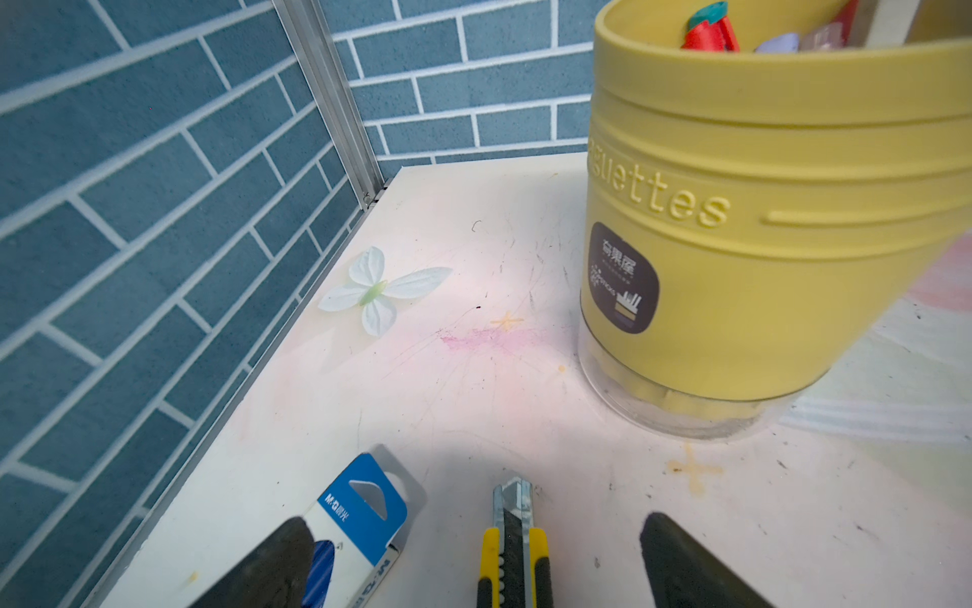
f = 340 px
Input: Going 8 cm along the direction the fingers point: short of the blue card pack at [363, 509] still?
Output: no
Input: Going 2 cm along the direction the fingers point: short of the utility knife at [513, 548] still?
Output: yes
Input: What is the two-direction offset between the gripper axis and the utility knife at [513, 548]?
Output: The alignment correction needed for the utility knife at [513, 548] in the gripper's frame is 0.7 in to the right and 2.5 in down.
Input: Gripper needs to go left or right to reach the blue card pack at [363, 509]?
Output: My answer: left.
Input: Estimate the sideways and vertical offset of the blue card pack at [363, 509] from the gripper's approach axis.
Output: The gripper should go 2.1 in to the left and 2.3 in down.
